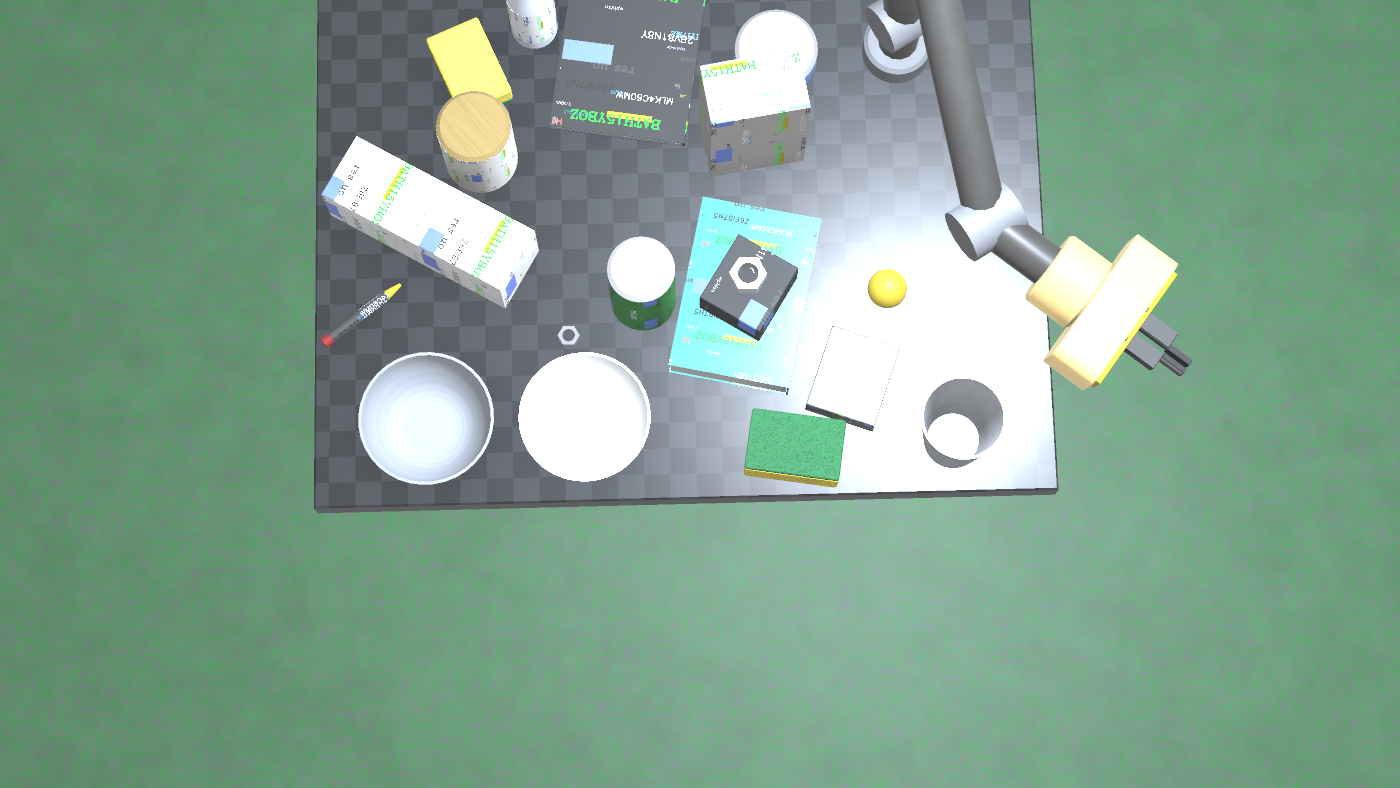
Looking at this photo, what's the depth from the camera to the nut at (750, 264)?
Looks like 2.51 m.
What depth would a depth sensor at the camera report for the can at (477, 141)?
That's 2.51 m.
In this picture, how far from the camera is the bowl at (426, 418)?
Approximately 2.56 m.
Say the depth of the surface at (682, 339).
Roughly 2.55 m from the viewpoint.
